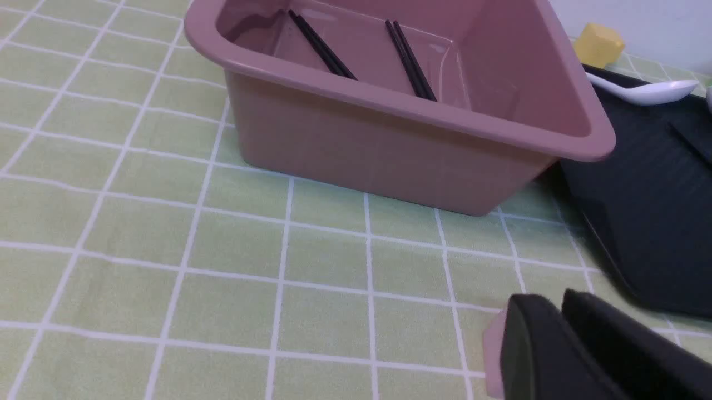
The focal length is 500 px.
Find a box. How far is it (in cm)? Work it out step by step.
Position in the image: (389, 150)
Edge pixels: (232, 107), (602, 107)
Apparent span = 602 - 232 = 370 px
Physical span ≈ 21.2 cm
Depth = focal length · physical span / apparent span = 500 · 21.2 / 370 = 28.6 cm
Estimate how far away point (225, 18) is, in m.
0.259
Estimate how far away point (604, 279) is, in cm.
32.9
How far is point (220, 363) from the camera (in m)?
0.223
